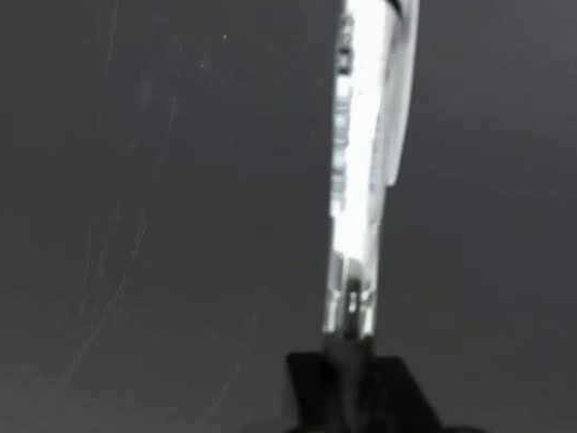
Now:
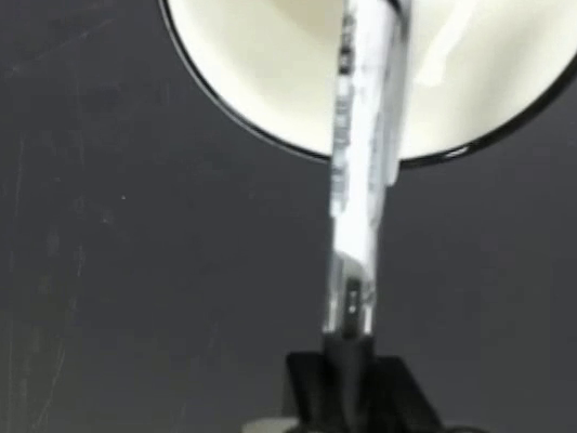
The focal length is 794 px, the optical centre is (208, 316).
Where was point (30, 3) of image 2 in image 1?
out of view
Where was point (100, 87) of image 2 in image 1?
out of view
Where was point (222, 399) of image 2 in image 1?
[306, 280]
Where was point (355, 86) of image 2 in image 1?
moved
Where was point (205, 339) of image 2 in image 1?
[294, 209]
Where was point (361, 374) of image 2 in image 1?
on the gripper
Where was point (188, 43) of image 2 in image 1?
out of view
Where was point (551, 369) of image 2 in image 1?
out of view
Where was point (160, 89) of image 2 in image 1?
out of view
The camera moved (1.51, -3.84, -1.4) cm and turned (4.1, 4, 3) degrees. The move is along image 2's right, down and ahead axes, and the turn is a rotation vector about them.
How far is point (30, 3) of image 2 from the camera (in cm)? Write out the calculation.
Same point in image 1: out of view, so can't triangulate
Depth ≈ 29.0 cm
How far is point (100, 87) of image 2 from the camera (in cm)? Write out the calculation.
Same point in image 1: out of view, so can't triangulate
Depth ≈ 31.0 cm
